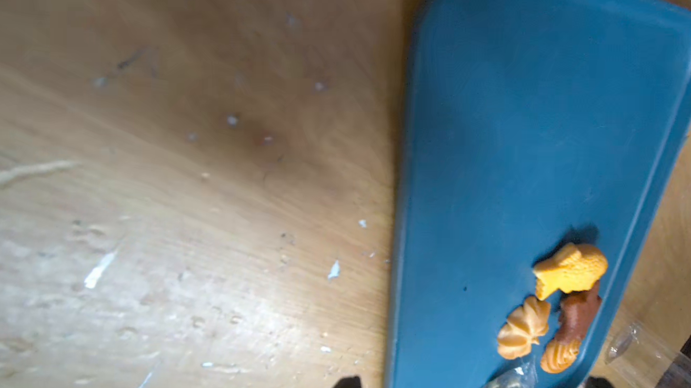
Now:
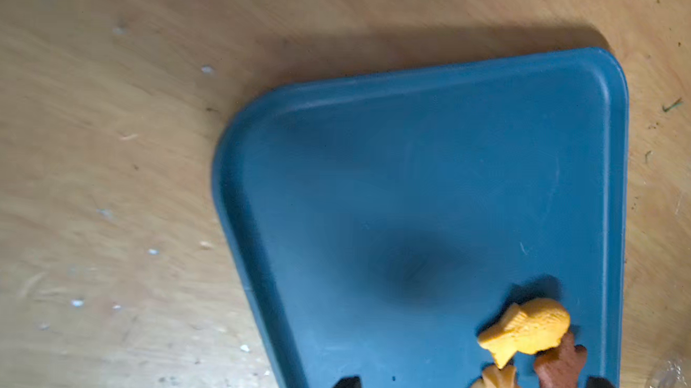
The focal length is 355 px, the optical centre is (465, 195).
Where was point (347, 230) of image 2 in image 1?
[481, 127]
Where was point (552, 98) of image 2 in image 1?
[656, 57]
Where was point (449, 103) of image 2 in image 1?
[594, 27]
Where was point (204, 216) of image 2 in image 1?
[376, 64]
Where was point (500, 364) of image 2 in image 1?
[543, 296]
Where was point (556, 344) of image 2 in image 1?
[588, 287]
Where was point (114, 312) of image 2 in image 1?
[263, 144]
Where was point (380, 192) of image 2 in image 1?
[518, 97]
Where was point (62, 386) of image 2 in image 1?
[190, 214]
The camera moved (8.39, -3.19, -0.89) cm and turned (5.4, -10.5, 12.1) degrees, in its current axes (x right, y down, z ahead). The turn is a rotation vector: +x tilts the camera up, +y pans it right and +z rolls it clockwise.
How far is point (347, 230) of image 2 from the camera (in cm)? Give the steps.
In image 1: (481, 127)
Lens distortion: small
Without the rotation = (481, 127) rotated by (-5.4, 10.5, -12.1) degrees = (535, 151)
Disparity in x = 535 - 347 = 188 px
Pixels from centre = 535 - 465 = 70 px
Depth = (focal length × move right - pixels from centre × move ahead) / disparity = (355 × 8.39 - 70 × (-0.89)) / 188 = (2978.45 - (-62.3)) / 188 = 3040.75 / 188 = 16.2 cm
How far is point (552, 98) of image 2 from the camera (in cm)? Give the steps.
In image 1: (656, 57)
Lens distortion: small, but non-square pixels can throw off triangulation
Depth ≈ 20.5 cm
